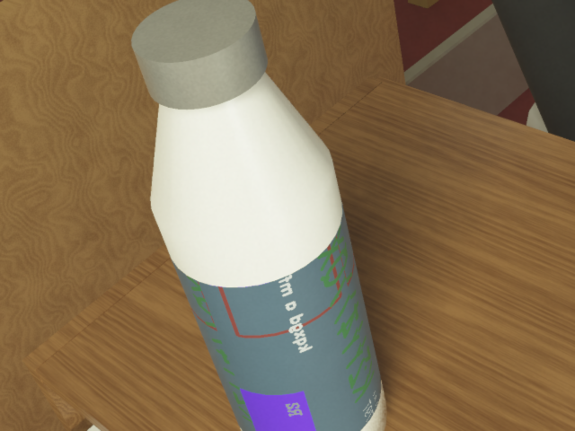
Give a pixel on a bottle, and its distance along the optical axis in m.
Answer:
(256, 226), 0.228 m

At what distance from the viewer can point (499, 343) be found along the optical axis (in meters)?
0.326

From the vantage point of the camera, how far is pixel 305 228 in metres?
0.234

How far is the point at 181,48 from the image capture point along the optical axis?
0.690ft

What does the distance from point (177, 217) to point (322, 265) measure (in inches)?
1.60

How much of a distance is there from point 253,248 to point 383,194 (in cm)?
17.4

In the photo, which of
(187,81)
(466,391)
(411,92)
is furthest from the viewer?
(411,92)

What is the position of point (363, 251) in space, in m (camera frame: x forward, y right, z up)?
(0.373, 0.031, -0.015)

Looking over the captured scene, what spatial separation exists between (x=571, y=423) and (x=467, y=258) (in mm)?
83

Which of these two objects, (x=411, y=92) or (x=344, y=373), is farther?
(x=411, y=92)

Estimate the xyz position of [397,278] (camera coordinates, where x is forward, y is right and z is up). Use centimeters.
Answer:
(35.8, 4.2, -2.4)

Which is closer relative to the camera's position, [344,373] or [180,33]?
[180,33]

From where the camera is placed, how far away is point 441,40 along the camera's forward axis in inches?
88.16

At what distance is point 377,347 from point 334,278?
3.58 inches

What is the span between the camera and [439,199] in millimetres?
387

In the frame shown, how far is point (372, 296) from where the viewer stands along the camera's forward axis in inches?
13.94

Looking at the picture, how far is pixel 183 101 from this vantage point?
21.4 cm

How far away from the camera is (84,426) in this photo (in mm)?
392
